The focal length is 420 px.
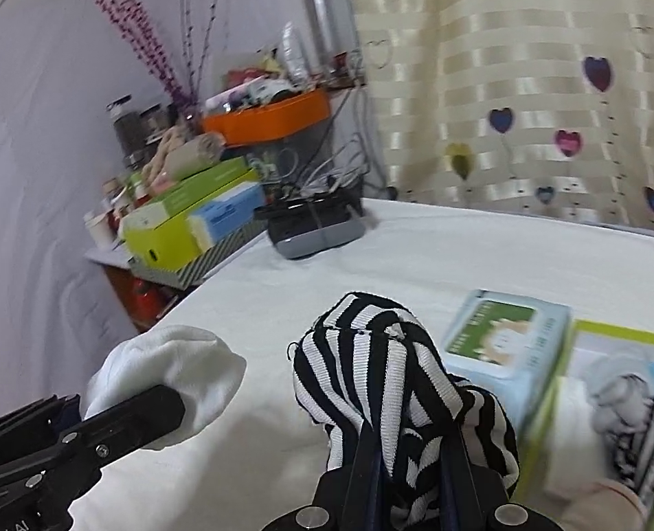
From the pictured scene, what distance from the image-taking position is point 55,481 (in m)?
0.102

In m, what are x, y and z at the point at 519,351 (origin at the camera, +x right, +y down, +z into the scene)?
(0.132, 0.058, 0.267)

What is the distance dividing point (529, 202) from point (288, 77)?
606 mm

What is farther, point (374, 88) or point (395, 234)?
point (374, 88)

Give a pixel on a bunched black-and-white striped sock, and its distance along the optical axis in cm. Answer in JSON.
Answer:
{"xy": [394, 397], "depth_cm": 10.1}

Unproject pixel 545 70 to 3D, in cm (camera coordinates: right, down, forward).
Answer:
(34.2, -34.3, 58.9)

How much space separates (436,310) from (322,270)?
0.191m

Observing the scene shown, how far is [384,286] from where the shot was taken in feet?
1.650

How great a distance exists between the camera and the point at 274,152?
94.7cm

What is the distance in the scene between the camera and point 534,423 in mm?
249

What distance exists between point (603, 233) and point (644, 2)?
37.4 centimetres

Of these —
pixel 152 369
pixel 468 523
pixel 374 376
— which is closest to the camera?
pixel 468 523

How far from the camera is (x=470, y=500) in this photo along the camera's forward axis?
74mm

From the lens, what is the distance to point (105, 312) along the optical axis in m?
1.234

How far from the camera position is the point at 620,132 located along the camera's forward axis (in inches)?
22.04

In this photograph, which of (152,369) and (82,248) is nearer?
(152,369)

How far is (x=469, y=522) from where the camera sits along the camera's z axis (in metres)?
0.068

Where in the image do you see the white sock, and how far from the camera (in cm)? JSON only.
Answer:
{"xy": [167, 369], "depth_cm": 14.9}

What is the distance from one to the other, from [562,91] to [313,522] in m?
0.741
